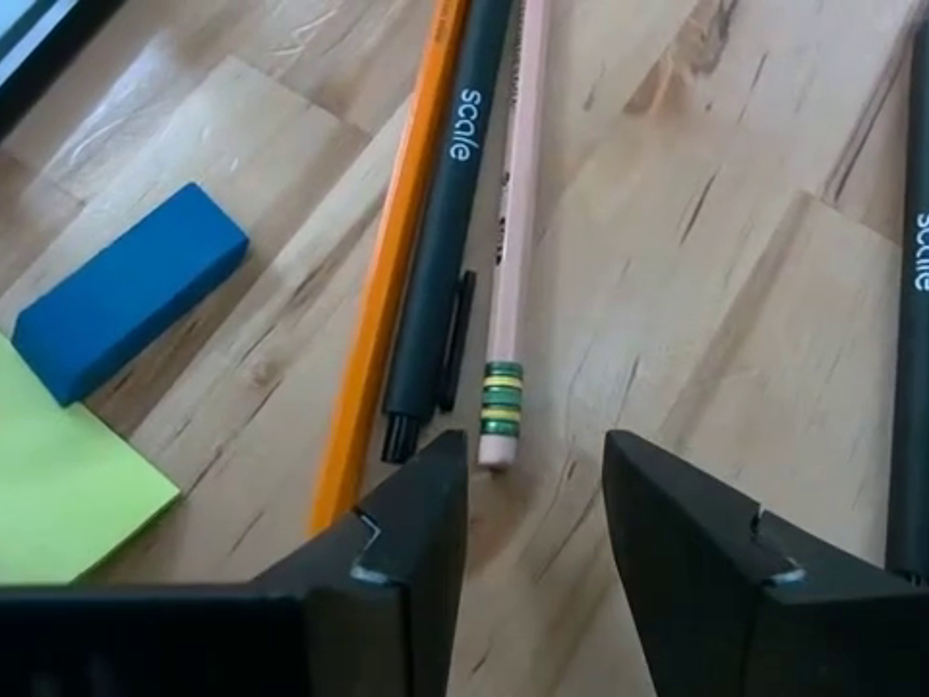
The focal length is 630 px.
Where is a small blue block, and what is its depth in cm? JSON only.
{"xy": [105, 312], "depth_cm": 12.5}
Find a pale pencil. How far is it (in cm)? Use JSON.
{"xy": [506, 370], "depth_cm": 12.4}
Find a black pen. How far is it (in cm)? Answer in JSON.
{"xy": [922, 446], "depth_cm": 11.7}
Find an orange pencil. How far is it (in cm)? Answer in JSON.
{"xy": [341, 465], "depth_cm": 11.9}
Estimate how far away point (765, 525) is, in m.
0.070
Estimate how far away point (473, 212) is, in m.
0.137
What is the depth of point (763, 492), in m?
0.120
